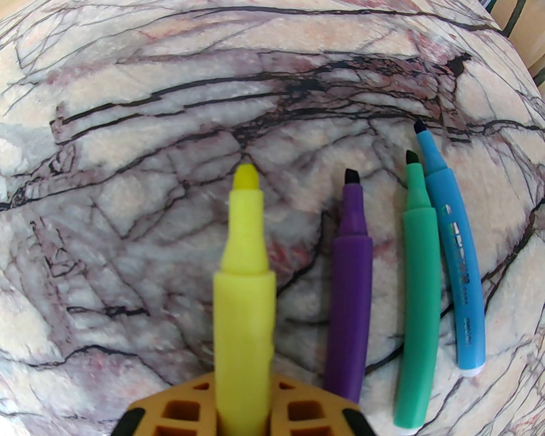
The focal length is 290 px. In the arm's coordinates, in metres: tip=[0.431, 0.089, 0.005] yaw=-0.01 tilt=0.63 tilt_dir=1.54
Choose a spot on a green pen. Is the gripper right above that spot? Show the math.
Green pen: pixel (418, 298)
Going straight down, the gripper lands at: (251, 362)
Offset right in the picture ≈ 0.063 m
Offset up in the picture ≈ 0.019 m
Picture right, in the arm's axes = (cos(yaw), sin(yaw)) = (cos(-0.01), sin(-0.01)) = (1.000, -0.010)
Picture up, in the arm's axes = (-sin(yaw), cos(yaw)) = (0.010, 1.000)
Move = offset right × picture right + offset up × picture up = 0.063 × (1.000, -0.010) + 0.019 × (0.010, 1.000) = (0.063, 0.018) m
Goal = tip + move = (0.431, 0.089) + (0.063, 0.018) = (0.494, 0.107) m
Distance to move = √(0.063² + 0.018²) = 0.066 m
Lined up (within 0.02 m)? 0.066 ≥ 0.02, so no
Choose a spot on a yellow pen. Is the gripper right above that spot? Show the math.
Yellow pen: pixel (244, 298)
Going straight down, the gripper lands at: (251, 362)
Offset right in the picture ≈ -0.002 m
Offset up in the picture ≈ 0.027 m
Picture right, in the arm's axes = (cos(yaw), sin(yaw)) = (cos(-0.01), sin(-0.01)) = (1.000, -0.010)
Picture up, in the arm's axes = (-sin(yaw), cos(yaw)) = (0.010, 1.000)
Move = offset right × picture right + offset up × picture up = -0.002 × (1.000, -0.010) + 0.027 × (0.010, 1.000) = (-0.002, 0.027) m
Goal = tip + move = (0.431, 0.089) + (-0.002, 0.027) = (0.429, 0.116) m
Distance to move = √((-0.002)² + 0.027²) = 0.027 m
Lined up (within 0.02 m)? 0.027 ≥ 0.02, so no
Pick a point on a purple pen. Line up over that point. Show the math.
Purple pen: pixel (349, 276)
Going straight down, the gripper lands at: (251, 362)
Offset right in the picture ≈ 0.033 m
Offset up in the picture ≈ 0.029 m
Picture right, in the arm's axes = (cos(yaw), sin(yaw)) = (cos(-0.01), sin(-0.01)) = (1.000, -0.010)
Picture up, in the arm's axes = (-sin(yaw), cos(yaw)) = (0.010, 1.000)
Move = offset right × picture right + offset up × picture up = 0.033 × (1.000, -0.010) + 0.029 × (0.010, 1.000) = (0.033, 0.029) m
Goal = tip + move = (0.431, 0.089) + (0.033, 0.029) = (0.464, 0.118) m
Distance to move = √(0.033² + 0.029²) = 0.044 m
Lined up before the move (within 0.02 m)? 0.044 ≥ 0.02, so no
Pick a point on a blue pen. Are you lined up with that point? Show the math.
Blue pen: pixel (453, 264)
Going straight down, the gripper lands at: (251, 362)
Offset right in the picture ≈ 0.086 m
Offset up in the picture ≈ 0.031 m
Picture right, in the arm's axes = (cos(yaw), sin(yaw)) = (cos(-0.01), sin(-0.01)) = (1.000, -0.010)
Picture up, in the arm's axes = (-sin(yaw), cos(yaw)) = (0.010, 1.000)
Move = offset right × picture right + offset up × picture up = 0.086 × (1.000, -0.010) + 0.031 × (0.010, 1.000) = (0.086, 0.030) m
Goal = tip + move = (0.431, 0.089) + (0.086, 0.030) = (0.517, 0.119) m
Distance to move = √(0.086² + 0.030²) = 0.091 m
Lined up (within 0.02 m)? 0.091 ≥ 0.02, so no
